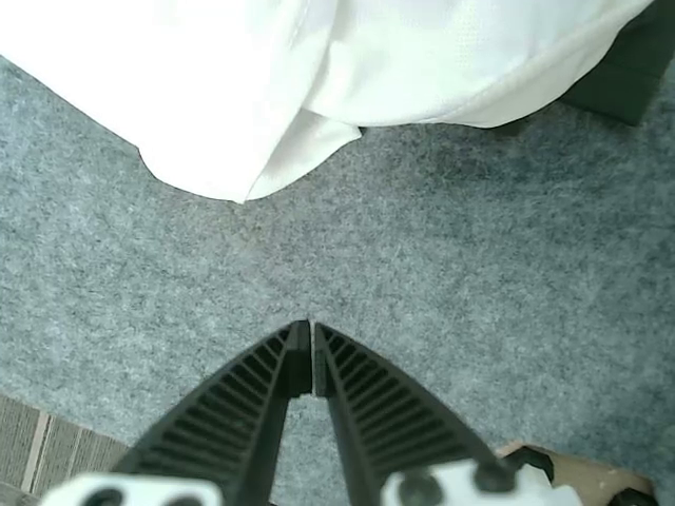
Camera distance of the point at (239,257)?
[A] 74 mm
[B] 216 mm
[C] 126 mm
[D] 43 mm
B
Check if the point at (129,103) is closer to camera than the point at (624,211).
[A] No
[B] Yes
B
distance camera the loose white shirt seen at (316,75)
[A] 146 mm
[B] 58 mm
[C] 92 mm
A
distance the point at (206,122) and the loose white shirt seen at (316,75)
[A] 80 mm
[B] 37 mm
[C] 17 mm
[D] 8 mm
B
